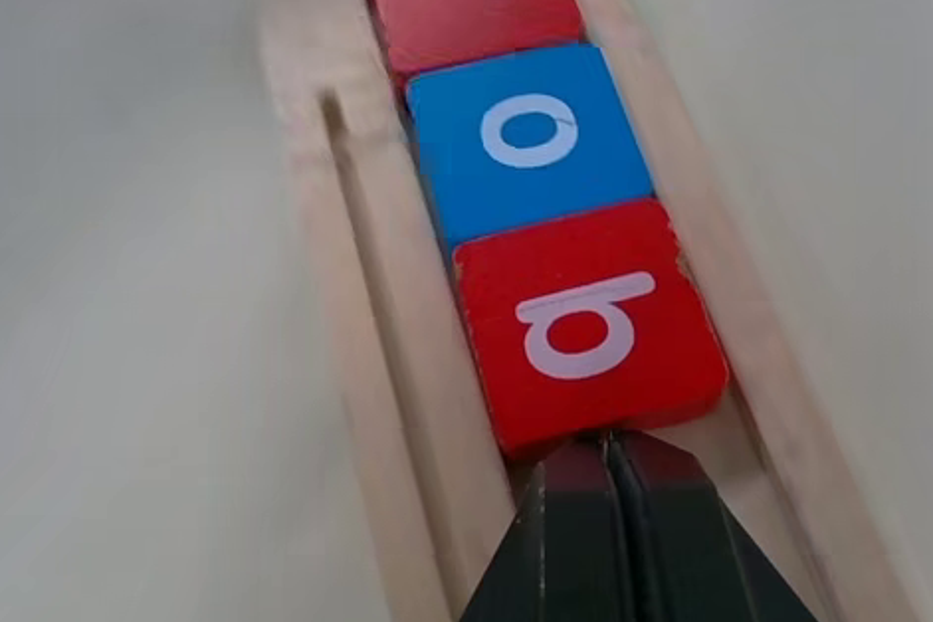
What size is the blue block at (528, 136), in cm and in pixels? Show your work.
Physical span ≈ 3.1 cm
Opposite edges: (422, 167), (622, 110)
Span in the image = √((622 - 422)² + (167 - 110)²) = 208 px
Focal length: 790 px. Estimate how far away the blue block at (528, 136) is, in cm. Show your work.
Distance from the camera = focal length · physical span / span in the image = 790 · 3.1 / 208 = 11.8 cm
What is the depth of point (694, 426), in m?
0.103
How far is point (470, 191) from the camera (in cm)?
11.2
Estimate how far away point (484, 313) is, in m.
0.104
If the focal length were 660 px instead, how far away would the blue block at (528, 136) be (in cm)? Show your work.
Distance from the camera = focal length · physical span / span in the image = 660 · 3.1 / 208 = 9.8 cm
